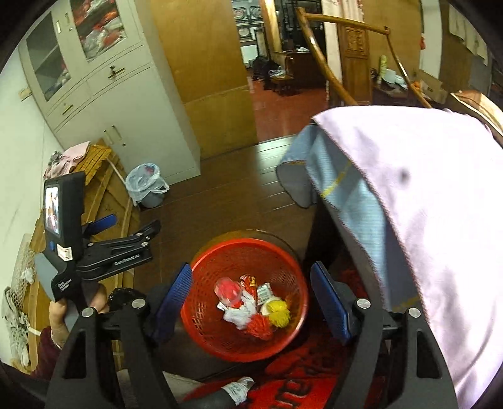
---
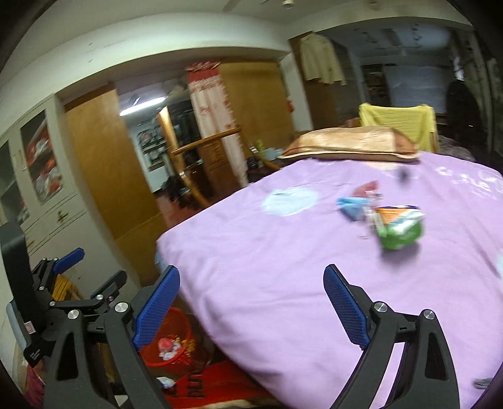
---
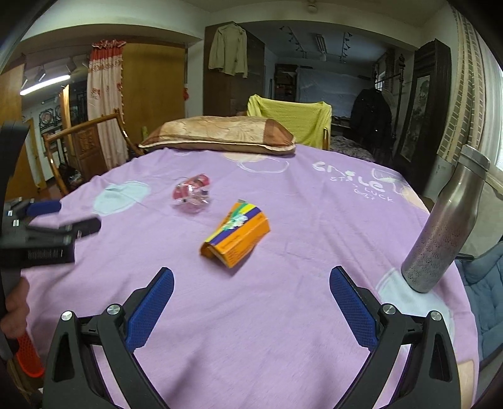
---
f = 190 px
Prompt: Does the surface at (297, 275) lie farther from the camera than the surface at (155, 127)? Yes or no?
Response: no

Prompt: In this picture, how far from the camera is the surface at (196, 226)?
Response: 29.4 cm

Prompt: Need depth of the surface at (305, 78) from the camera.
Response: 398.7 cm

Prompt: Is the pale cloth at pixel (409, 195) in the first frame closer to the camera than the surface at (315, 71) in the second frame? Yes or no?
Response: yes

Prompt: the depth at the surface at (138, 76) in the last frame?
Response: 141.7 cm

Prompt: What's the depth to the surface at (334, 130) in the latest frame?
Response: 375.2 cm

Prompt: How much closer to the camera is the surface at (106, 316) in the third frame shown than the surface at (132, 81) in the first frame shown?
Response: 62.9 cm

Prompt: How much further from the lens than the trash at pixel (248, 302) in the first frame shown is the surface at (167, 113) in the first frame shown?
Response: 59.2 cm

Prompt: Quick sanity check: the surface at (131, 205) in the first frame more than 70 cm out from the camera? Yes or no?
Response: yes

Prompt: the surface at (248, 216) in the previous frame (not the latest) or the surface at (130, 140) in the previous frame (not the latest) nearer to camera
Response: the surface at (248, 216) in the previous frame (not the latest)

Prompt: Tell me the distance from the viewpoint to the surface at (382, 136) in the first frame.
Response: 16.6 cm

